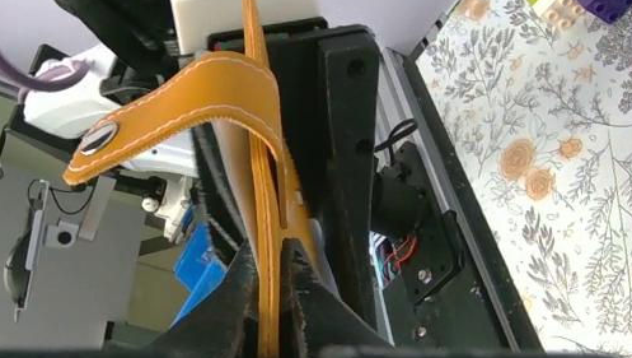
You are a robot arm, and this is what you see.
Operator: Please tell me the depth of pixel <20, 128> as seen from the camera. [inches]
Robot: 19.1 inches
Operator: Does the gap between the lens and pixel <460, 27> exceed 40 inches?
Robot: No
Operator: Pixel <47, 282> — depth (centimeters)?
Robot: 237.0 centimeters
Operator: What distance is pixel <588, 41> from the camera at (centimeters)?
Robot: 49.2 centimeters
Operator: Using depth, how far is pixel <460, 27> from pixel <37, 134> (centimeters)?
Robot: 49.0 centimeters
